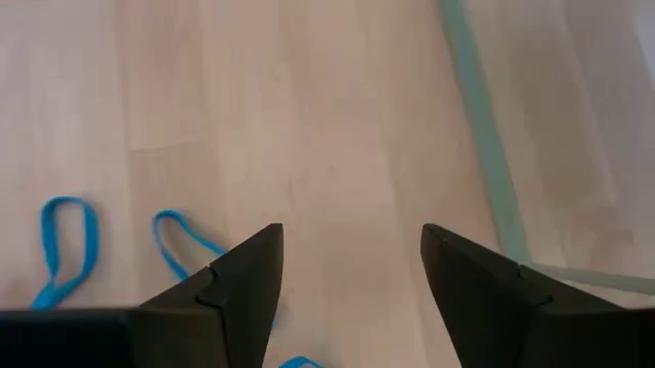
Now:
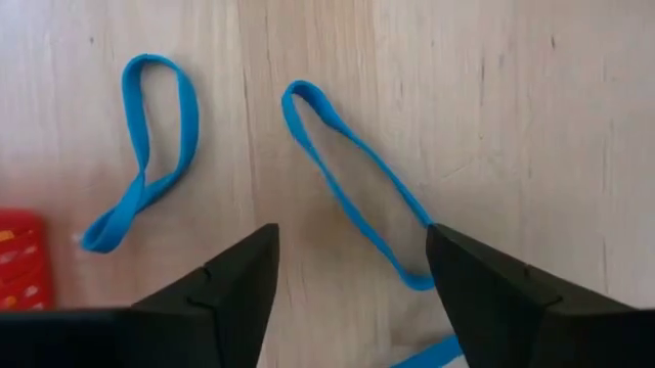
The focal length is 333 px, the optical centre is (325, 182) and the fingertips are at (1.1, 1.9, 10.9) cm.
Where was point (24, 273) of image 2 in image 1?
out of view
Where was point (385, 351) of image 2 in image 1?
out of view
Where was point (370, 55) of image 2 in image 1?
[220, 195]
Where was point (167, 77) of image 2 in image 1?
[76, 210]
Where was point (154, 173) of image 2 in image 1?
[62, 278]
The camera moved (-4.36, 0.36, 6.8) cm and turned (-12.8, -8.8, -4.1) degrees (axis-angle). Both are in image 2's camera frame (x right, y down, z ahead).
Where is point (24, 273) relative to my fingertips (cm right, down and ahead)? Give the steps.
Match in image 1: out of view, so can't triangulate
Depth: about 11.1 cm
Right of the camera: about -10.2 cm
Down from the camera: about 3.1 cm
Offset = (right, down, depth) - fingertips = (-10.2, 3.1, 11.1) - (1.1, 1.9, 10.9) = (-11.3, 1.2, 0.2) cm
Between the fingers? no
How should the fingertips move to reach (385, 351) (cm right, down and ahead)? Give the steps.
Match in image 1: out of view, so can't triangulate
Depth: about 11.7 cm
Right of the camera = (x - centre x) * depth / focal length = (385 - 325) * 11.7 / 333 = 2.1 cm
Down from the camera = (y - centre y) * depth / focal length = (351 - 182) * 11.7 / 333 = 5.9 cm
Offset = (right, down, depth) - fingertips = (2.1, 5.9, 11.7) - (1.1, 1.9, 10.9) = (1.0, 4.0, 0.8) cm
Between the fingers? no
